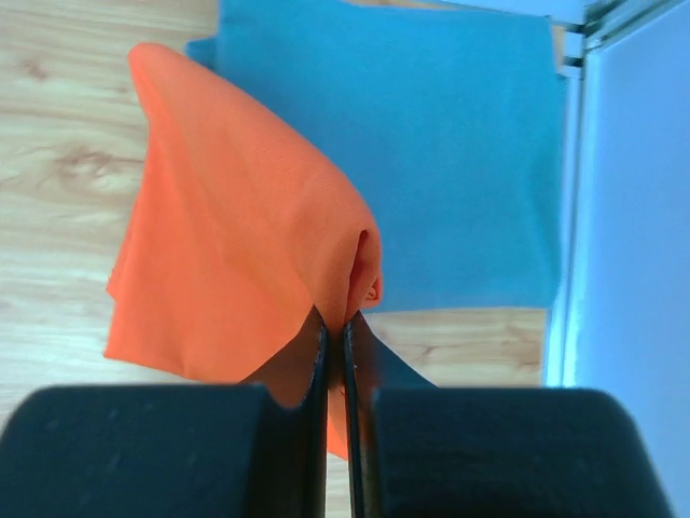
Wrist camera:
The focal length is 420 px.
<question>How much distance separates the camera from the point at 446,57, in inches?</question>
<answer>12.1 in.</answer>
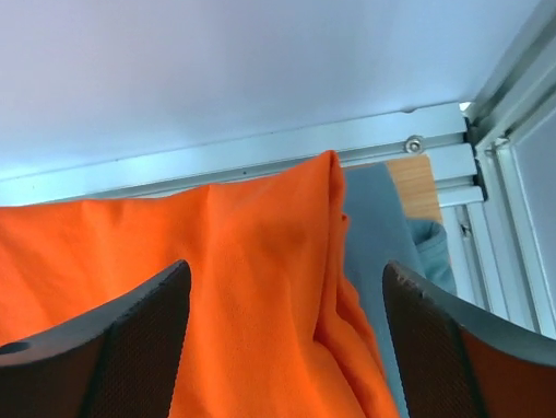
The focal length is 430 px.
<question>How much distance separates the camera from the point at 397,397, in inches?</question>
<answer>8.0 in.</answer>
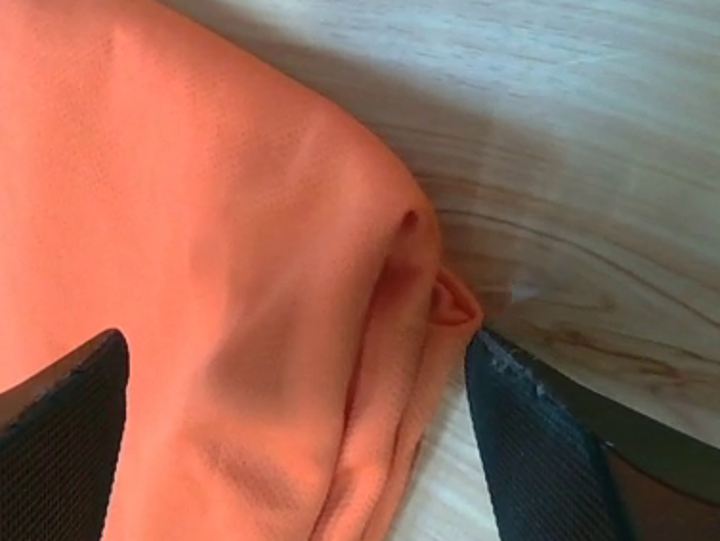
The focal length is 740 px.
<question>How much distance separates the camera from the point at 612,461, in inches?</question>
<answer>3.4 in.</answer>
